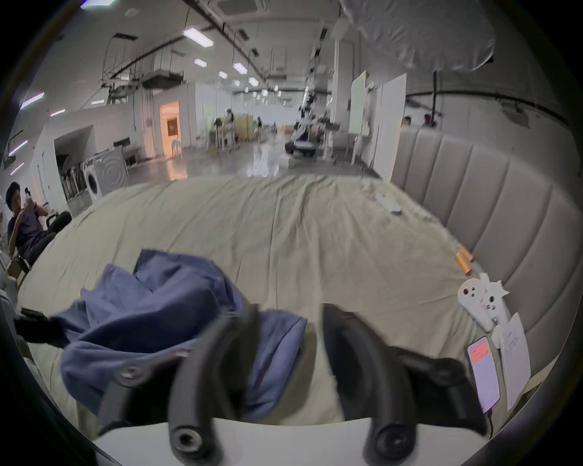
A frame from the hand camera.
Question: Checking: how far is the spot at (258, 106) from my camera right now in meters? Reply in plain English.
Answer: Roughly 5.56 meters from the viewpoint.

Question: Checking: how far is the spot at (379, 153) from my camera right now in meters? Reply in plain English.
Answer: Roughly 2.65 meters from the viewpoint.

Question: Checking: how far is the spot at (228, 254) from my camera right now in meters? Reply in plain English.
Answer: Roughly 0.36 meters from the viewpoint.

